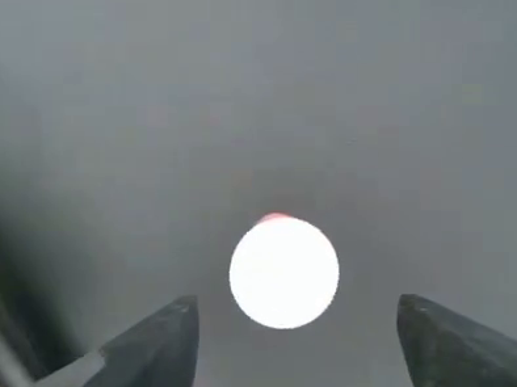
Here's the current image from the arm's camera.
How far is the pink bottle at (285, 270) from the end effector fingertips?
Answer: roughly 1.4 cm
